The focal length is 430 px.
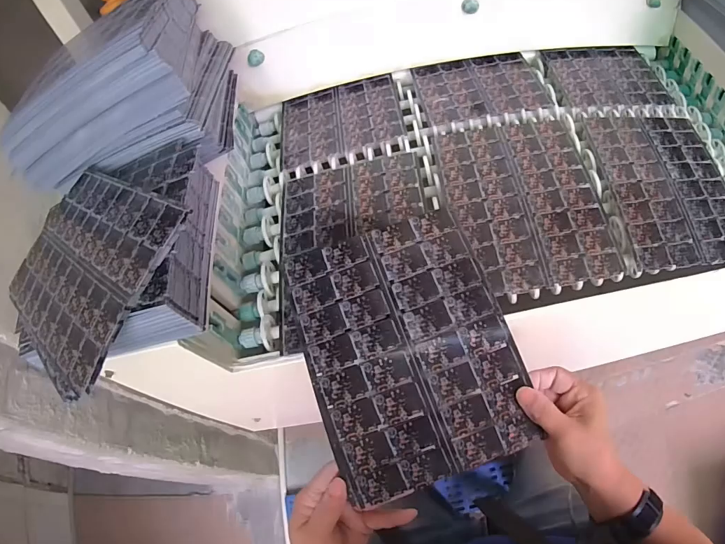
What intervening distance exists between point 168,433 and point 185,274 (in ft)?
2.113

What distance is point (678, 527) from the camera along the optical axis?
25.8 centimetres

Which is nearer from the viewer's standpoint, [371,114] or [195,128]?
[195,128]

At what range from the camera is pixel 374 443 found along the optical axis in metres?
0.332

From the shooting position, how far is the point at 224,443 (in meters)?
1.039

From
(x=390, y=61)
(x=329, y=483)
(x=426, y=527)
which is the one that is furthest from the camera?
(x=390, y=61)

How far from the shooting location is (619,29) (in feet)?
1.678

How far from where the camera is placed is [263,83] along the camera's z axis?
0.584 m

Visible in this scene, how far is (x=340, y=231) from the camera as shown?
1.592 ft

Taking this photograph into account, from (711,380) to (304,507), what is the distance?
1.375 m

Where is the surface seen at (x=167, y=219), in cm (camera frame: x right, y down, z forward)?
(-16.0, -4.5, 32.4)

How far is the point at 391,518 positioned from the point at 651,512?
9.27 inches

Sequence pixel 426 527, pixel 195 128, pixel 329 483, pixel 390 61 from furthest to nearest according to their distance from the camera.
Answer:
pixel 390 61, pixel 426 527, pixel 195 128, pixel 329 483

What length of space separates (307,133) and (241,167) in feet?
0.337

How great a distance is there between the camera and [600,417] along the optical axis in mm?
300

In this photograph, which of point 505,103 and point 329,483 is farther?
point 505,103

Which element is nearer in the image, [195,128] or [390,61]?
[195,128]

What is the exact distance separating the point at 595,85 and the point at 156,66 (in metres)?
0.549

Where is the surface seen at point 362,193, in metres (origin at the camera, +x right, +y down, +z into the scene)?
(-0.001, -0.092, 0.502)

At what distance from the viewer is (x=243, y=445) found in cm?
113.0

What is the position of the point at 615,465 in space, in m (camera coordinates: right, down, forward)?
(0.203, 0.156, 0.280)

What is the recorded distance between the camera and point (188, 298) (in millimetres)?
341

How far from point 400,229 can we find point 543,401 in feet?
0.659
